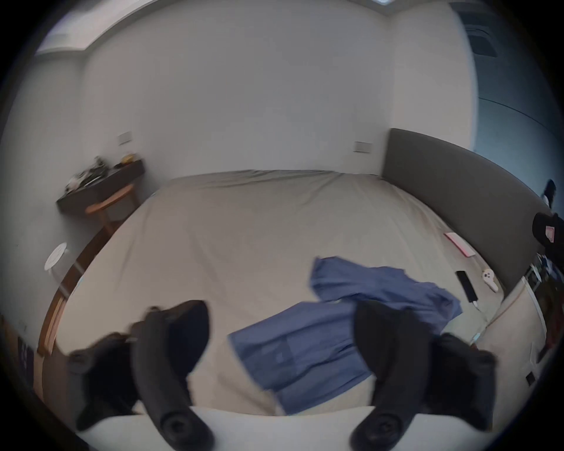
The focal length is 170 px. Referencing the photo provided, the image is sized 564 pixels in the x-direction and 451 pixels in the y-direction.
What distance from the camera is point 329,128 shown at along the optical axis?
3.891ft

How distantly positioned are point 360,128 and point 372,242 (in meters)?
1.132

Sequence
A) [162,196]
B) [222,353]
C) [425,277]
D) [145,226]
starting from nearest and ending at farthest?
[222,353] → [425,277] → [145,226] → [162,196]

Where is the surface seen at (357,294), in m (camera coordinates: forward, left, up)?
(0.408, -0.207, -0.190)

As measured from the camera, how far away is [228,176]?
3.976 ft

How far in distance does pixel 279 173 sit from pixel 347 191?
1.799 feet

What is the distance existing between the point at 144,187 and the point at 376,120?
88.98 inches

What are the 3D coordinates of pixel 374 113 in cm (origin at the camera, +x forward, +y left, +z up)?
(110.4, -80.8, 99.7)

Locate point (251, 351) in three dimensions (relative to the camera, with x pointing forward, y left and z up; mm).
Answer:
(289, 66, -269)

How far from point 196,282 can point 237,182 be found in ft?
2.698

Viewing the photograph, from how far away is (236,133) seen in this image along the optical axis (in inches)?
44.86

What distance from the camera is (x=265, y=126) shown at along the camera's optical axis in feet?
3.732

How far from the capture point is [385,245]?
591 millimetres

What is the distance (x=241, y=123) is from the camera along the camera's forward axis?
3.610 feet

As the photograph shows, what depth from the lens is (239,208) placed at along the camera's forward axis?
0.795 m

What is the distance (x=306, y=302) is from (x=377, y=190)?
1038mm

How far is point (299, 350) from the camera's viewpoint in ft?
0.962

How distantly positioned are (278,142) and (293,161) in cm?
20.1

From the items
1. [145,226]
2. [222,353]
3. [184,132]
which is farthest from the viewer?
[184,132]

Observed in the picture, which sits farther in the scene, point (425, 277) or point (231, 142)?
point (231, 142)

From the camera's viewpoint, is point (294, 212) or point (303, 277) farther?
point (294, 212)

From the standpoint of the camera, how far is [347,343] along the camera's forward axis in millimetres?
298

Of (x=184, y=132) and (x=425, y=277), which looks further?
(x=184, y=132)
